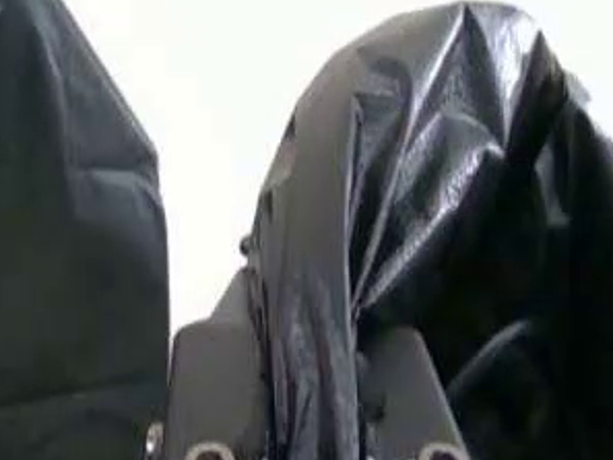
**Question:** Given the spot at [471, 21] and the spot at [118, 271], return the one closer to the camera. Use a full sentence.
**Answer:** When the spot at [471, 21] and the spot at [118, 271] are compared by distance to the camera, the closer is the spot at [471, 21].

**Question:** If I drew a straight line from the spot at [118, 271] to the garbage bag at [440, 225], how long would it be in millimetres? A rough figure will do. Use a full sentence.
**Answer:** A straight line from the spot at [118, 271] to the garbage bag at [440, 225] would be 370 millimetres long.

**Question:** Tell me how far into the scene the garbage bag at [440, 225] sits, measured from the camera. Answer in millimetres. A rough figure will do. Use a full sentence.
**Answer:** From the viewpoint of this photo, the garbage bag at [440, 225] is 145 millimetres away.

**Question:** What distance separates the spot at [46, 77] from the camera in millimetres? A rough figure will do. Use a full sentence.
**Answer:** The range from the camera to the spot at [46, 77] is 431 millimetres.

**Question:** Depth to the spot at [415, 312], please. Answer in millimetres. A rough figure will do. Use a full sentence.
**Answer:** From the lens, the spot at [415, 312] is about 147 millimetres away.

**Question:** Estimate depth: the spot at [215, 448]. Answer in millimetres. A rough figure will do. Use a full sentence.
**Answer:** Looking through the camera, the spot at [215, 448] is about 95 millimetres away.

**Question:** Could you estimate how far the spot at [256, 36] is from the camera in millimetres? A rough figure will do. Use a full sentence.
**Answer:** The camera is separated from the spot at [256, 36] by 567 millimetres.

